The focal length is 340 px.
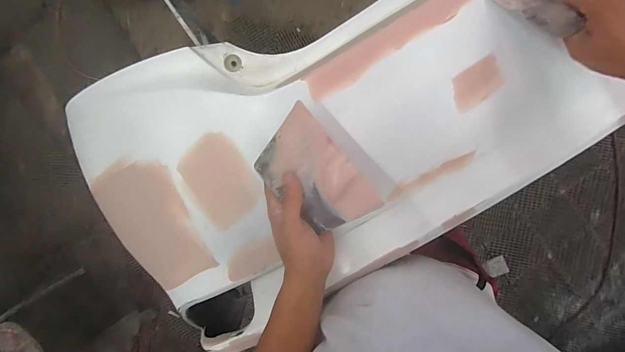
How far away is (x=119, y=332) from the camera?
4.826 ft

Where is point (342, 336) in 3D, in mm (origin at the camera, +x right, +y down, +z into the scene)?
(34, 180, 382)

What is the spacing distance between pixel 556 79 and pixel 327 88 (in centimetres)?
29.2

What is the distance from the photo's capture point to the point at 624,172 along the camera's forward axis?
1445 mm

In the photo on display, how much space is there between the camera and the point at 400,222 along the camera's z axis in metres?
0.470

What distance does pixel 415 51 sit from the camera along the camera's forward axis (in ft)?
1.362

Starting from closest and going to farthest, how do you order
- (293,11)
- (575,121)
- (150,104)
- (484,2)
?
(484,2)
(575,121)
(150,104)
(293,11)

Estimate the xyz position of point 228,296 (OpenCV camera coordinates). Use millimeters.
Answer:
(-221, 316, 896)

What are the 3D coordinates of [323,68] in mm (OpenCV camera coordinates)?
(14, -134, 426)

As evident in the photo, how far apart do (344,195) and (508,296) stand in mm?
1455

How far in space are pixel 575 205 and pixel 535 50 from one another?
4.487 ft

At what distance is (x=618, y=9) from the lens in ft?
1.065

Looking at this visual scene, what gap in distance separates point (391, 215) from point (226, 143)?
0.800 feet

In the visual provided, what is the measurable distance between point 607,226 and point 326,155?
1.673 metres

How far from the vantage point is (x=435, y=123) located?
43.7cm

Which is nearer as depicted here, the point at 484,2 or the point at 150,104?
the point at 484,2

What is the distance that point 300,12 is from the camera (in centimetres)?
146.8

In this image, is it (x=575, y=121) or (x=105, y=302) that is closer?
(x=575, y=121)

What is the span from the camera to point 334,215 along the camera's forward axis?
397 mm

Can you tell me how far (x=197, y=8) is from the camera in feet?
4.838

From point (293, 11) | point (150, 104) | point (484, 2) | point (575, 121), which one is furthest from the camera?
point (293, 11)

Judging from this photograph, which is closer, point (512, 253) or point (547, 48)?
point (547, 48)

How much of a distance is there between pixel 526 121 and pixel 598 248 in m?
1.453
